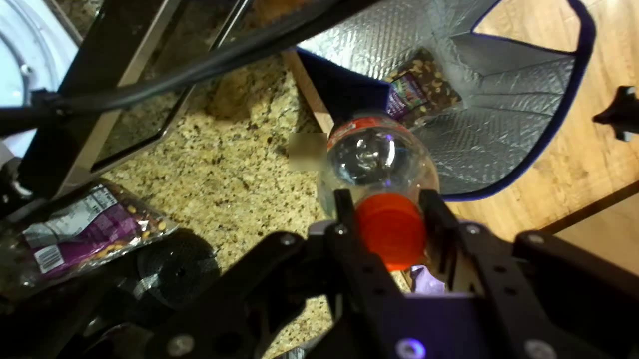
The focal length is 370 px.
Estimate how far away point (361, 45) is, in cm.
69.0
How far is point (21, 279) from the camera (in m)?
0.444
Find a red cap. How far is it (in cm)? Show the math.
Pixel: (387, 213)
Edges: (377, 195), (409, 266)
Size in the image = √((409 − 377)² + (266 − 195)²) = 78 px
Real size ≈ 3.1 cm
Distance = focal length × real size ÷ size in the image = 370 × 3.1 ÷ 78 = 14.7 cm
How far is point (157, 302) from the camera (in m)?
0.592
